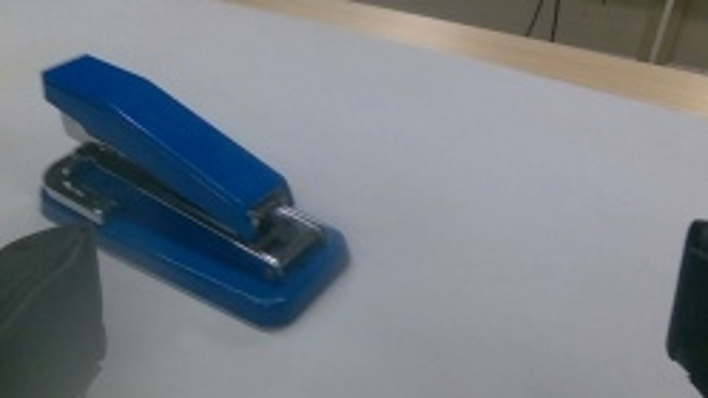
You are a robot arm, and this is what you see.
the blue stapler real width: 57 mm
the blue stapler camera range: 228 mm
